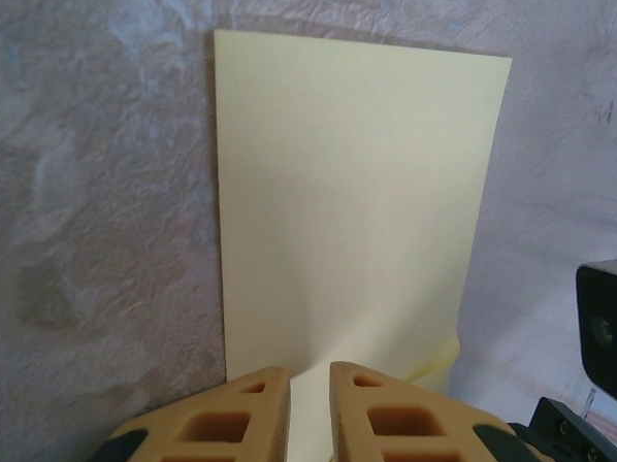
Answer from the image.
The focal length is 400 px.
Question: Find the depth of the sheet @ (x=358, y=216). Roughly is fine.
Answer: Maybe 9 cm.

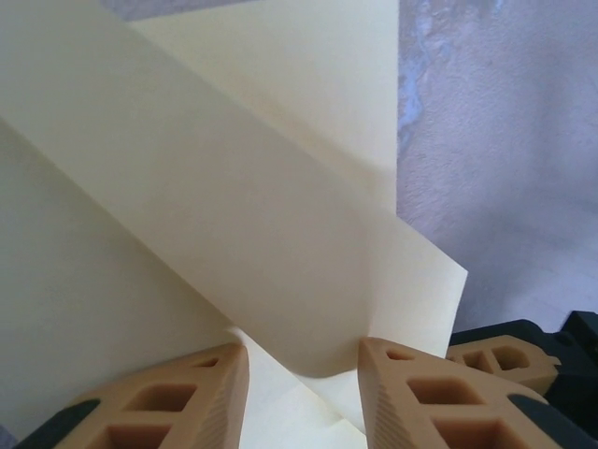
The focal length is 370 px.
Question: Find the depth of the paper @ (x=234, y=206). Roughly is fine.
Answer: Maybe 7 cm.

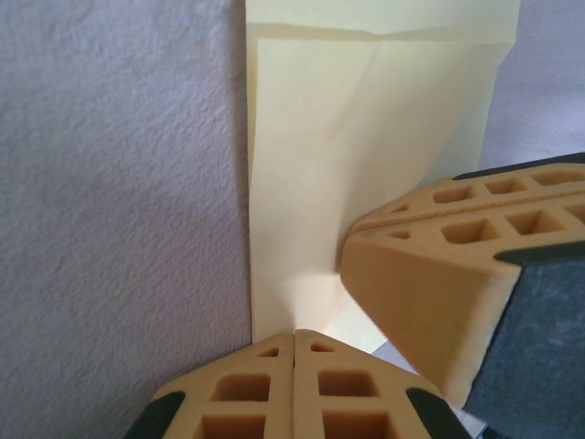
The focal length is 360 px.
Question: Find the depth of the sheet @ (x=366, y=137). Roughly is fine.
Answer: Maybe 8 cm.

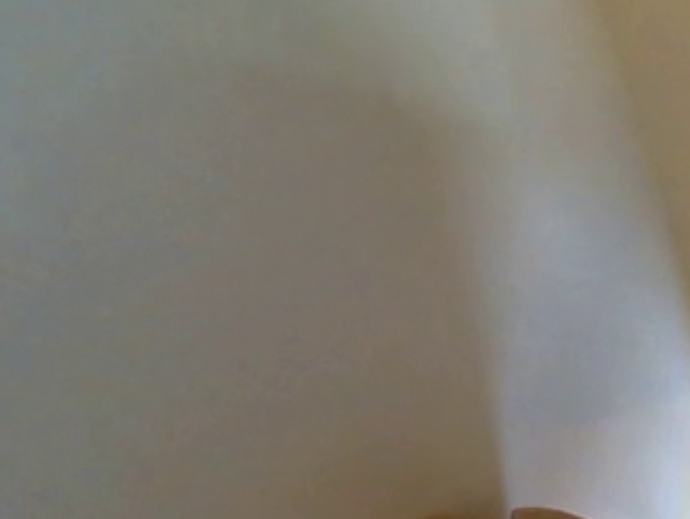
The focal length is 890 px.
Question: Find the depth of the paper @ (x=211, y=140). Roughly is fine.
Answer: Maybe 6 cm.

